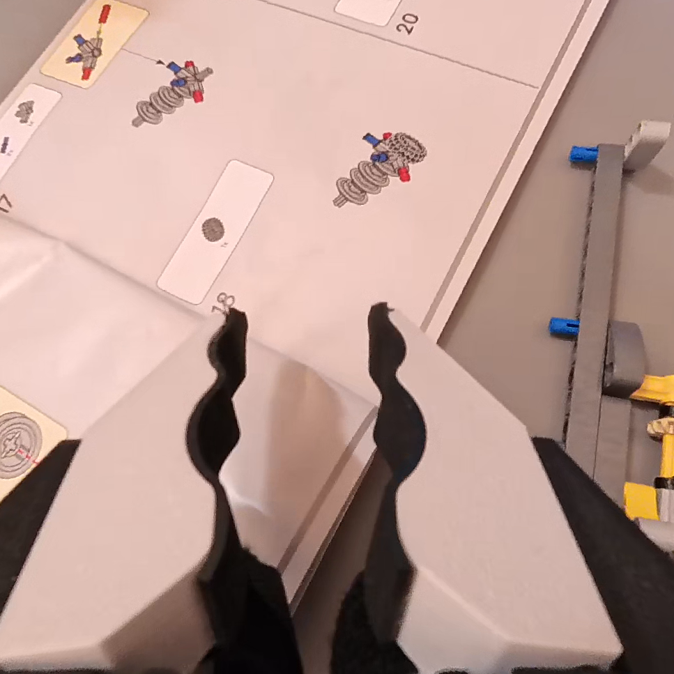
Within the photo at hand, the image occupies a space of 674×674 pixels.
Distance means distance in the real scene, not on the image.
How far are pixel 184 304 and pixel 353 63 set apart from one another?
0.11 metres

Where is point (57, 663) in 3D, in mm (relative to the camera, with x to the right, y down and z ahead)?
(-31, 37, 58)

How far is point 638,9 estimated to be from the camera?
229 mm

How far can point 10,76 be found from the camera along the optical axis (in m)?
0.23

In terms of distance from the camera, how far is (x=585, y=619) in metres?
0.07

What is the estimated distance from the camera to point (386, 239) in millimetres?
192

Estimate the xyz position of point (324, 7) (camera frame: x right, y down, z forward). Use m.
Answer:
(-0.006, -0.129, 0.234)

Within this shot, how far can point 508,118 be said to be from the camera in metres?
0.21

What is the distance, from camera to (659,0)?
9.05 inches

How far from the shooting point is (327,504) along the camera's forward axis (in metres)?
0.15

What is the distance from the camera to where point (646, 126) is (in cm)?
18.0

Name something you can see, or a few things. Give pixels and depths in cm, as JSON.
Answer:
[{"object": "open manual", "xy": [297, 39], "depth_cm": 22.8}, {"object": "long grey beam", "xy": [601, 277], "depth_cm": 17.9}]
